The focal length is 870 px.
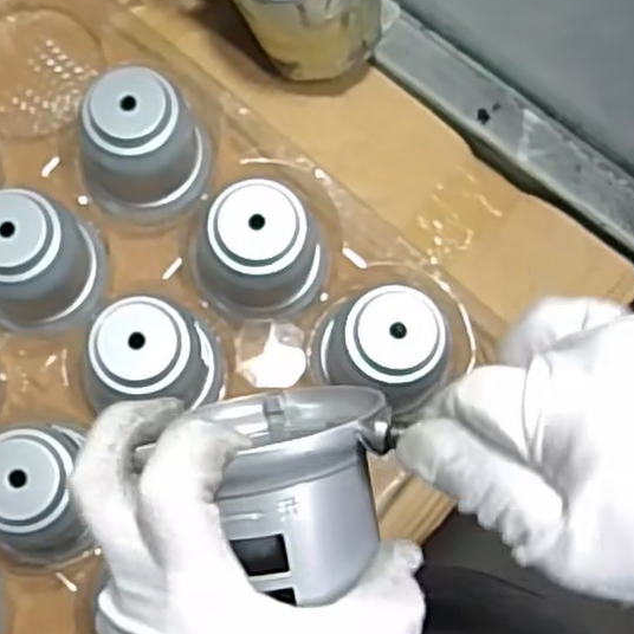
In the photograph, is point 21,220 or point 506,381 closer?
point 506,381

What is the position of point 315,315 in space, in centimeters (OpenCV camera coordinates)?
(-0.2, -0.1, 58.3)

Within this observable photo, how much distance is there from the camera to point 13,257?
0.51 meters

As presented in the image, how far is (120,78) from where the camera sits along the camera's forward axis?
53.3cm

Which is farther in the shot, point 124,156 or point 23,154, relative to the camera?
point 23,154

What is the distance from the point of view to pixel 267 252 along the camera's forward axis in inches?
20.38

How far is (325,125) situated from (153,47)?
5.24 inches

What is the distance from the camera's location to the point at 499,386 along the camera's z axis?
25.3 centimetres

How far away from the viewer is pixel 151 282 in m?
0.59

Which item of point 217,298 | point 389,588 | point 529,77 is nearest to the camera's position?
point 389,588

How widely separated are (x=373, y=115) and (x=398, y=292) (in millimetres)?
178

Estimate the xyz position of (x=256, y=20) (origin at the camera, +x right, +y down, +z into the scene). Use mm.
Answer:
(-40, -190, 577)

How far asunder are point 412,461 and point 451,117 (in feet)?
1.39

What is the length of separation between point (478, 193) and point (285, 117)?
147 mm

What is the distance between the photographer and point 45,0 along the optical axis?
0.64 meters

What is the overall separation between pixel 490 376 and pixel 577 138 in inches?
16.86

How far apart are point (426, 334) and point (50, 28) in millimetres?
361

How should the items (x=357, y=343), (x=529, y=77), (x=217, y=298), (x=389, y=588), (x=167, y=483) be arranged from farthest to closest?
(x=529, y=77)
(x=217, y=298)
(x=357, y=343)
(x=389, y=588)
(x=167, y=483)

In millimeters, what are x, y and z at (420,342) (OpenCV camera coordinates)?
(60, 15, 510)

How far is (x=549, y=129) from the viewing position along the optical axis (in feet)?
2.09

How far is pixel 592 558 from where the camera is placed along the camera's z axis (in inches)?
9.29

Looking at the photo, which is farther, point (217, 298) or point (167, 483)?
point (217, 298)

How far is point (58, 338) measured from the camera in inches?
22.26
